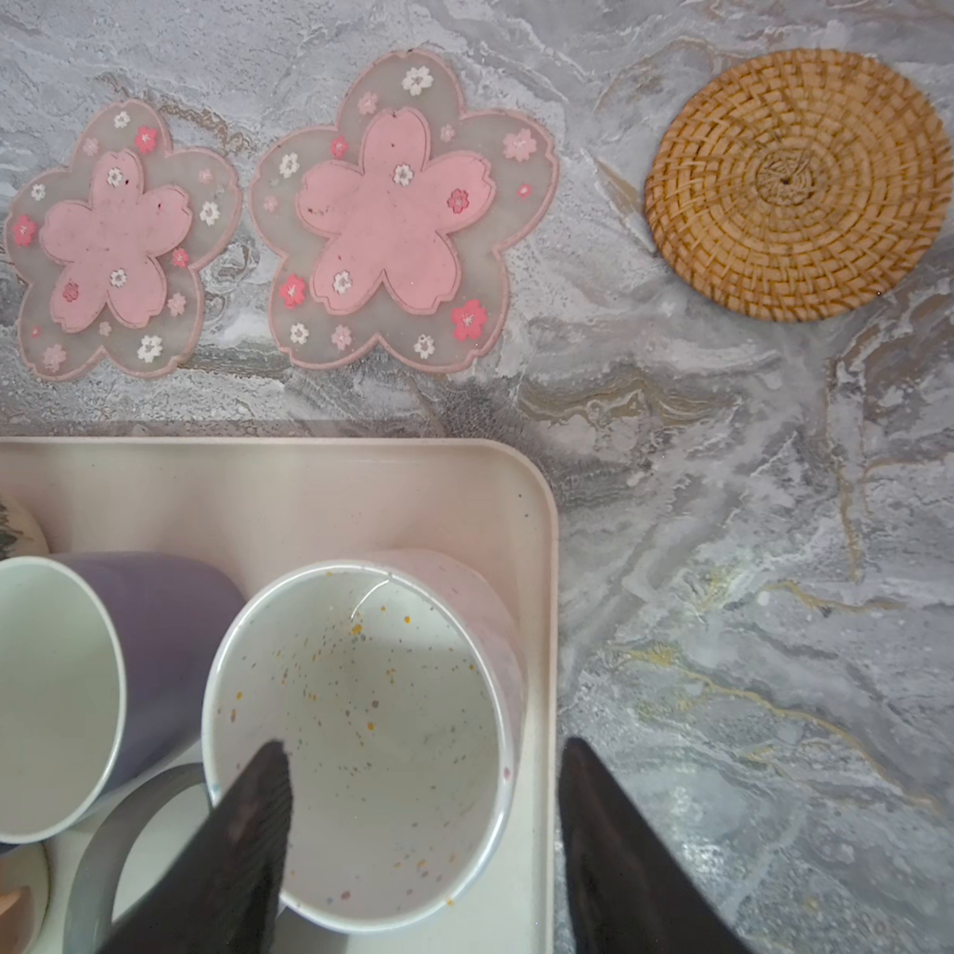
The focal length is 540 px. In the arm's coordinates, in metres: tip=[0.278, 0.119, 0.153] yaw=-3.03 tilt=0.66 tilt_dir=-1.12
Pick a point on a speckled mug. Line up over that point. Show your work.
Speckled mug: pixel (370, 653)
Going straight down, the gripper lands at: (495, 641)
Gap right in the picture ~ -0.053 m
Gap up in the picture ~ -0.005 m
Picture right, in the arm's axes = (cos(yaw), sin(yaw)) = (cos(-3.03), sin(-3.03)) = (-0.994, -0.111)
Picture up, in the arm's axes = (-sin(yaw), cos(yaw)) = (0.111, -0.994)
Move = gap right * picture right + gap up * picture up = -0.053 * (-0.994, -0.111) + (-0.005) * (0.111, -0.994) = (0.052, 0.011) m
Target = tip + move = (0.278, 0.119) + (0.052, 0.011) = (0.330, 0.130) m
Distance to move = sqrt(0.052**2 + 0.011**2) = 0.053 m
Lined up to begin with (within 0.02 m)? 0.053 >= 0.02, so no
